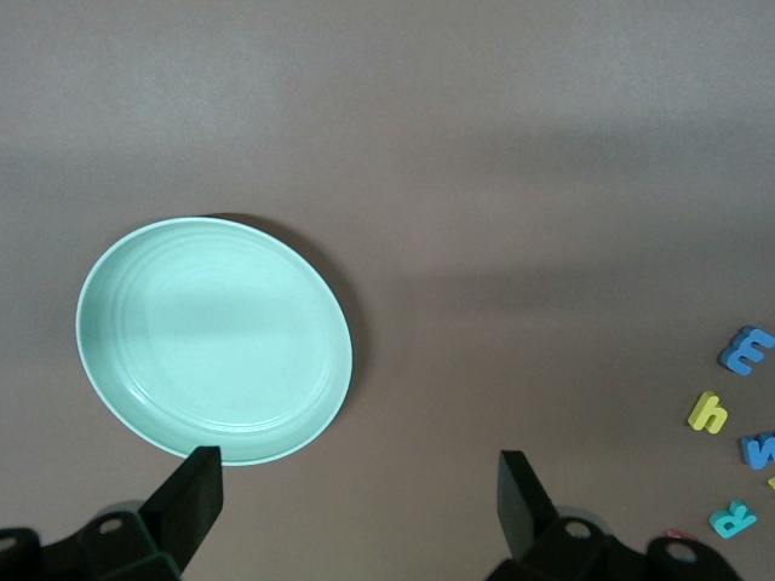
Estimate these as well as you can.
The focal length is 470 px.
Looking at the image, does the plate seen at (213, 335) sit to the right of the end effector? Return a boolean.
False
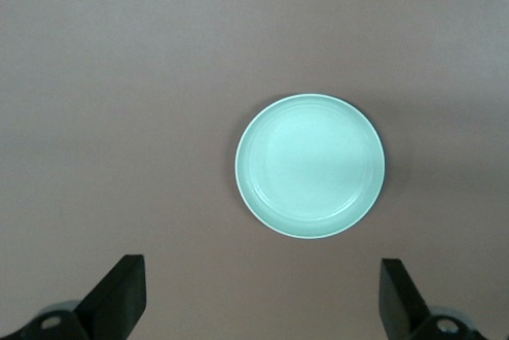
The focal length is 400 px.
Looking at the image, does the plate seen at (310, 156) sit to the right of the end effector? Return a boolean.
True
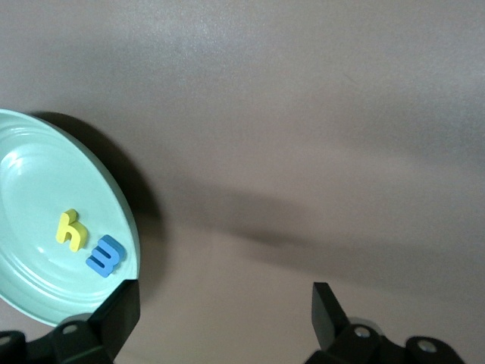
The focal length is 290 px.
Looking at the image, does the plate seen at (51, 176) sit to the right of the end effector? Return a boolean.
False
